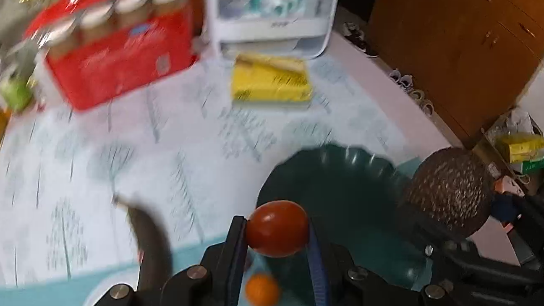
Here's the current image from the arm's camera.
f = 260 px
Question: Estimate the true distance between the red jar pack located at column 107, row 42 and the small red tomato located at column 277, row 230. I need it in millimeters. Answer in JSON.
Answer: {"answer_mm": 424}

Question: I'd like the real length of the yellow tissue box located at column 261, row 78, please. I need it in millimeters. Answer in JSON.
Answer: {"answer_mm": 127}

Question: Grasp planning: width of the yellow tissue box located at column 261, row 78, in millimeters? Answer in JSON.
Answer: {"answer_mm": 73}

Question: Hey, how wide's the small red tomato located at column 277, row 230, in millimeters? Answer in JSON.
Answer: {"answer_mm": 27}

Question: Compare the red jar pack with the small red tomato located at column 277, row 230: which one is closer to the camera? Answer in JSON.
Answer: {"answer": "small red tomato"}

